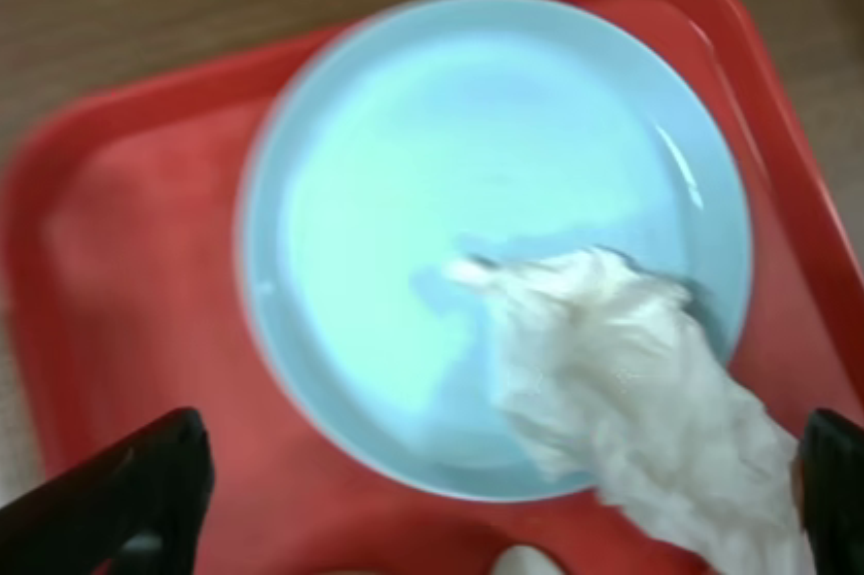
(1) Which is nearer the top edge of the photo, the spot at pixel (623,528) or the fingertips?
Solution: The fingertips.
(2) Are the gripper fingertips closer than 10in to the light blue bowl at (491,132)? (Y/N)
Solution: Y.
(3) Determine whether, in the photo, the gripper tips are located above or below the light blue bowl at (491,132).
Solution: Below.
